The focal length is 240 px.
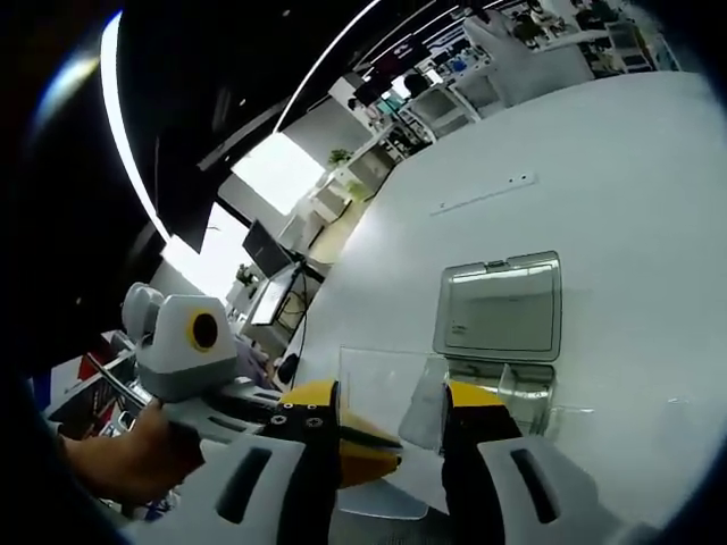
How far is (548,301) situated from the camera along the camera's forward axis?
0.209 metres

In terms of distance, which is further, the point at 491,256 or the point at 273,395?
the point at 491,256

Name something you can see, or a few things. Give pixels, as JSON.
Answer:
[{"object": "clear fixture box", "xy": [507, 391]}, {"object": "clear divider", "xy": [391, 391]}]

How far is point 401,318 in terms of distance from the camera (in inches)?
17.81

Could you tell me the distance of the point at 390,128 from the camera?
3.159 meters

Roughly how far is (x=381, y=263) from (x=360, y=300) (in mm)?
115

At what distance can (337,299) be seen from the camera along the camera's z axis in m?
0.710

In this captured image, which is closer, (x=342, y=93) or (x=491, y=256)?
(x=491, y=256)

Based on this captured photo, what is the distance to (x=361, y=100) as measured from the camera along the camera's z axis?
9.582 feet

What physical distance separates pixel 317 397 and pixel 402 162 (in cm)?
129.8

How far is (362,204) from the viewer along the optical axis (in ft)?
12.592

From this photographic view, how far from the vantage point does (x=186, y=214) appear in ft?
2.288

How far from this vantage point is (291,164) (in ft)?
13.625

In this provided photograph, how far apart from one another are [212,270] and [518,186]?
4.046 meters

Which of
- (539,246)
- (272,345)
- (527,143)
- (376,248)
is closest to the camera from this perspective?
(539,246)

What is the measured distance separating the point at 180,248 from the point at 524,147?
4.315m

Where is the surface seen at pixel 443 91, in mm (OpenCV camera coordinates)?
(479, -1473, 1446)

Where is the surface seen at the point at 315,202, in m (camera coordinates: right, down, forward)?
(-1.281, -1.381, 4.232)
